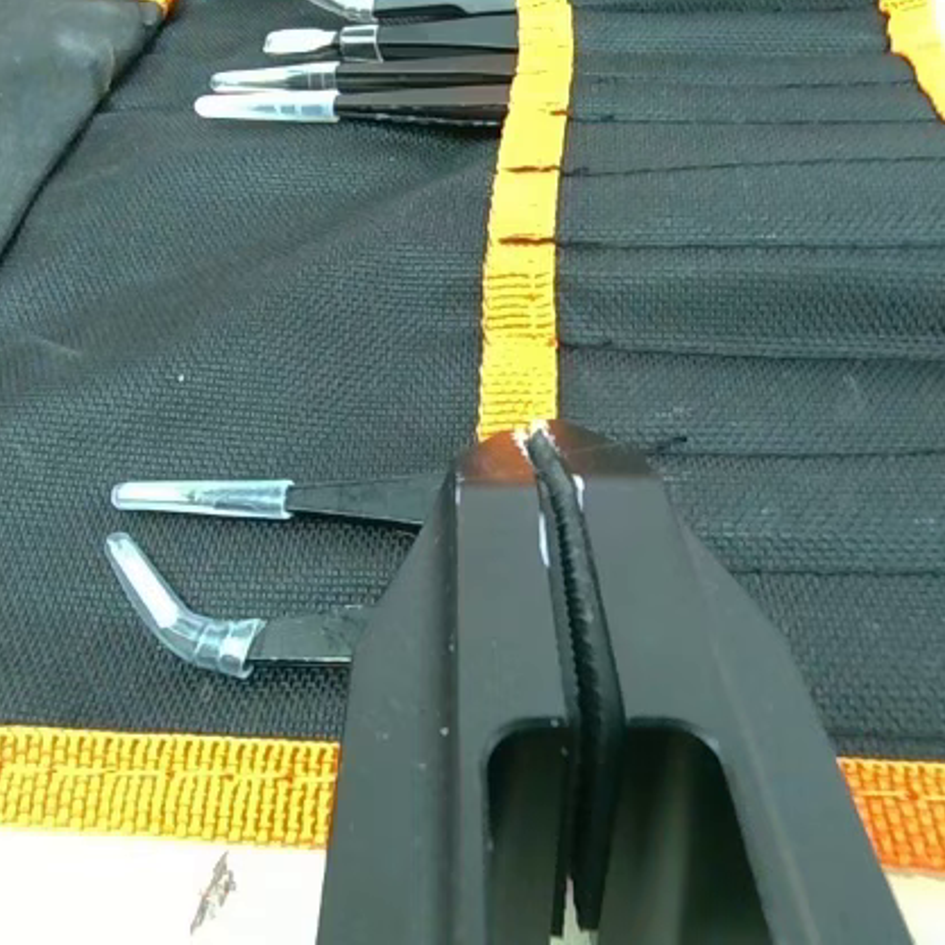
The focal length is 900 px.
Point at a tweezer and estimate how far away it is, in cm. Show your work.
Position in the image: (479, 32)
Endpoints: (263, 47), (515, 33)
Apparent span = √((515 - 263)² + (47 - 33)²) = 252 px
Physical span ≈ 5.2 cm
Distance from the camera = focal length × physical span / apparent span = 900 × 5.2 / 252 = 18.6 cm
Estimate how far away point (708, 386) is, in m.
0.118
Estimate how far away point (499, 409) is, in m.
0.117
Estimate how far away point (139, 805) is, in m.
0.094
